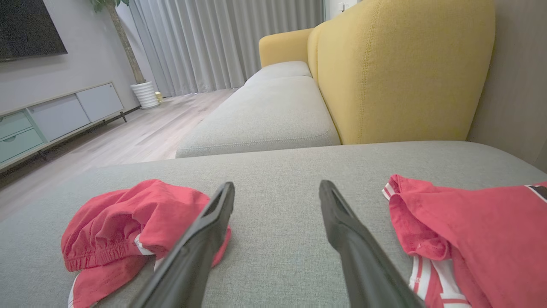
<question>Guess the length of the garment @ column 130, row 223.</question>
<answer>0.178 meters, roughly.</answer>
<question>Find the depth of the white ribbed planter.</question>
<answer>About 3.094 meters.</answer>
<question>If you measured straight from the white ribbed planter @ column 143, row 89 to the garment @ column 130, row 223 with a ruler, what would you get?</question>
<answer>approx 3.622 meters</answer>
